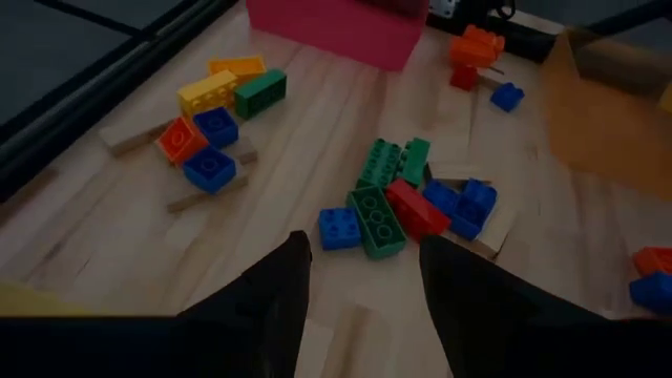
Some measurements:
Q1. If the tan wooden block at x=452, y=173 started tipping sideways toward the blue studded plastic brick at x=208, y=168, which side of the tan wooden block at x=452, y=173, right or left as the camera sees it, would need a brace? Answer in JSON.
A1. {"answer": "left"}

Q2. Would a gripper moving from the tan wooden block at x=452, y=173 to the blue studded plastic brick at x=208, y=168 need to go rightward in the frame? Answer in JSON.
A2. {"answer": "no"}

